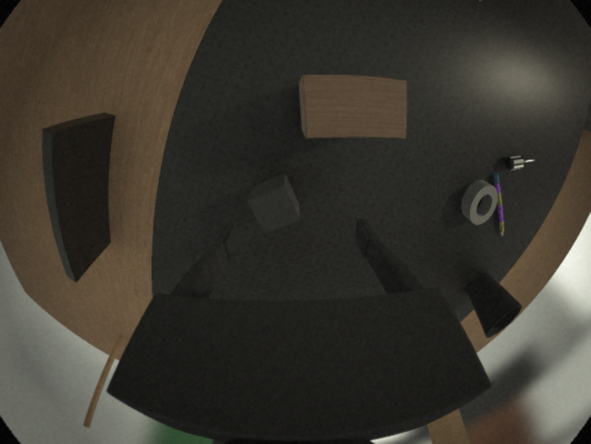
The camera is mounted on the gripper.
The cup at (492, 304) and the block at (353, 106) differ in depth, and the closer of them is the block.
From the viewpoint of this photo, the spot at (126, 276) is 133.2 centimeters away.
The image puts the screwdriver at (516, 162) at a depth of 17.9 centimeters.
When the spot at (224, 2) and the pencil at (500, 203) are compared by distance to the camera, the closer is the spot at (224, 2).
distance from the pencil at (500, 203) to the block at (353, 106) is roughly 28.0 centimeters
